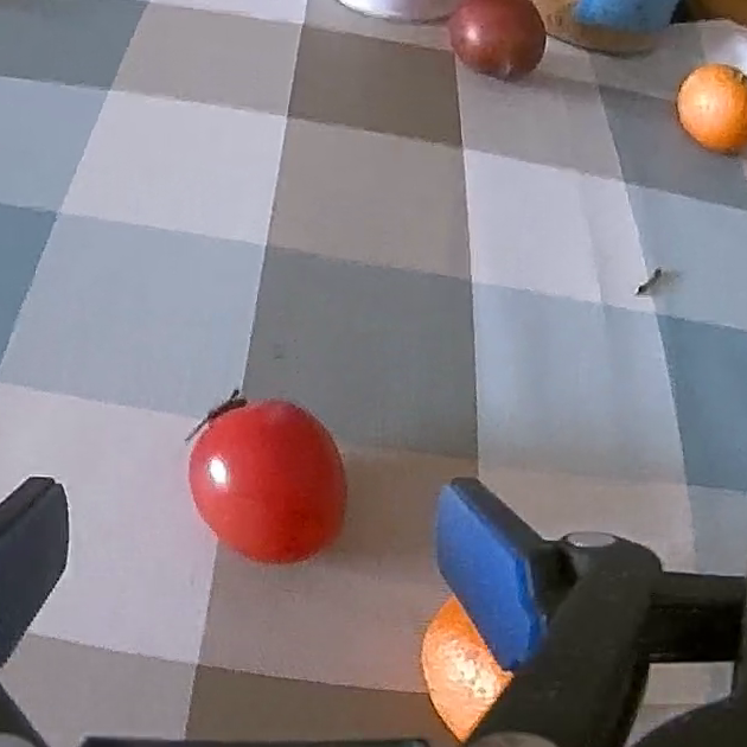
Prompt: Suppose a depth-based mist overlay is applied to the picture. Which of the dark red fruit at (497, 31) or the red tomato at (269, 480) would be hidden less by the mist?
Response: the red tomato

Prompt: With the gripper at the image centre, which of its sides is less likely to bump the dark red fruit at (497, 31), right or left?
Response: left

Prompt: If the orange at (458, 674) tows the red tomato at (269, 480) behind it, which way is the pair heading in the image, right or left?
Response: right

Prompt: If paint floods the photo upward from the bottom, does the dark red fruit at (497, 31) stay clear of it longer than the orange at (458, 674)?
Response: yes

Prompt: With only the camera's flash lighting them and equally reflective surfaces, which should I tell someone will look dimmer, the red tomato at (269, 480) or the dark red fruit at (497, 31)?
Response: the dark red fruit

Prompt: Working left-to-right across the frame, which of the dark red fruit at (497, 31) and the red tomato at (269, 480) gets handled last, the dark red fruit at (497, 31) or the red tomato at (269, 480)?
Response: the dark red fruit

